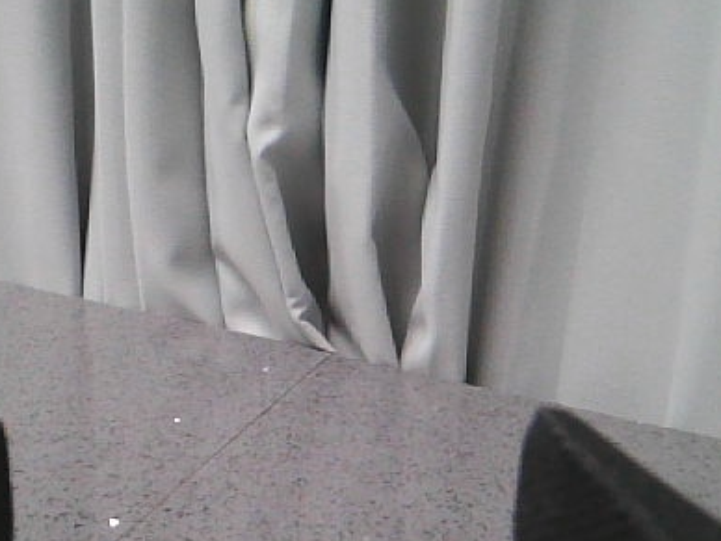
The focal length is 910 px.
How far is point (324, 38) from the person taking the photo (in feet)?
1.748

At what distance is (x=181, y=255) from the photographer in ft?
2.006

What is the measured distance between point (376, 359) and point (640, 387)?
0.502ft

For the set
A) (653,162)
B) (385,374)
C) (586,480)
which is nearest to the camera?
(586,480)

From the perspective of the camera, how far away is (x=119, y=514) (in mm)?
390

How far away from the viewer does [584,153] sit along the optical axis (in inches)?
21.14

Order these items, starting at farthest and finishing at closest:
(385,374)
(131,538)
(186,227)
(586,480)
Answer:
(186,227), (385,374), (131,538), (586,480)

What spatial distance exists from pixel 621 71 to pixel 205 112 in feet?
0.819

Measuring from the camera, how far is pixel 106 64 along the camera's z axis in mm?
585

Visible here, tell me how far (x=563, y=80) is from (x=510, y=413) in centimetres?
19.2

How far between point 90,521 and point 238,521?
6.3cm

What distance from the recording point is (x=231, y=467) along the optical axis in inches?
17.26

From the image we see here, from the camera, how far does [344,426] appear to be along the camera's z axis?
490 millimetres

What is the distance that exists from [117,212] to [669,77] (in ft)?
1.175

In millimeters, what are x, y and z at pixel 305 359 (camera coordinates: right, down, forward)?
(-35, 56, 573)

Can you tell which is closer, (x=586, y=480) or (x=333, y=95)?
(x=586, y=480)

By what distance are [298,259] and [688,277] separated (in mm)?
225

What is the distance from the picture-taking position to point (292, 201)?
1.843 ft

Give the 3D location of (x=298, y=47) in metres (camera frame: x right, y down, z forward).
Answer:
(-0.036, -0.130, 0.524)

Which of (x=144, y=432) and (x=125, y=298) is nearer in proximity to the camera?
(x=144, y=432)

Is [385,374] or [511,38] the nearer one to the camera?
[511,38]

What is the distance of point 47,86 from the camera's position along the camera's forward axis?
620mm

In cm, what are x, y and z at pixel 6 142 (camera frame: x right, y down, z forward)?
(-25.7, -9.3, 63.9)
